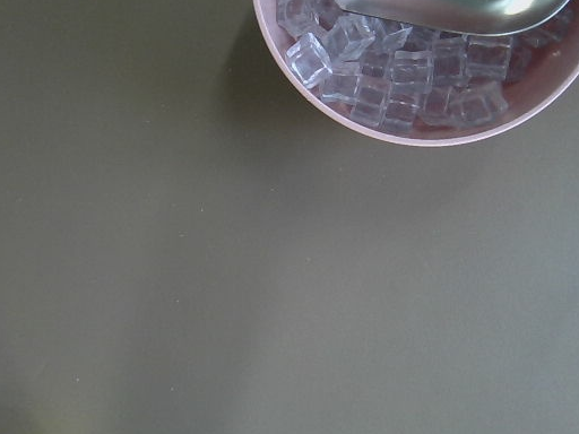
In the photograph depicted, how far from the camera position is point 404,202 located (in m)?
0.383

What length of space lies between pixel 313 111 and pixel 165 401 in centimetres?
24.1

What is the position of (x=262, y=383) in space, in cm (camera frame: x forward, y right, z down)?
(38.5, -2.0, 12.2)

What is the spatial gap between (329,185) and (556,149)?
0.543ft

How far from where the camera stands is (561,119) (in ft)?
1.248

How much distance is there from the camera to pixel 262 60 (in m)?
0.386

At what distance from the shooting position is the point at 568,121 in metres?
0.380

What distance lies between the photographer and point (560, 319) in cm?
37.9

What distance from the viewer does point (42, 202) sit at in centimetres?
38.9

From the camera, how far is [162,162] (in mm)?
387

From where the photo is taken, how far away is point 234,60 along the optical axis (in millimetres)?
386

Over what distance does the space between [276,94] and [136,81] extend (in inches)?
4.15

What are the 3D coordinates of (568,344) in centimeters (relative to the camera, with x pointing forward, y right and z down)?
(37.9, 19.9, 9.1)

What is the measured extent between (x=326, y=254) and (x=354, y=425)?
125 millimetres

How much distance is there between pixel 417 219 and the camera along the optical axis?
1.254 feet

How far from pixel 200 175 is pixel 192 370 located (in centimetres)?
14.4

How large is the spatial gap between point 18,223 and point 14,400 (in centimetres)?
13.3

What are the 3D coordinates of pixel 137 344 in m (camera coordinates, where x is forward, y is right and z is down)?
(0.387, -0.113, 0.094)
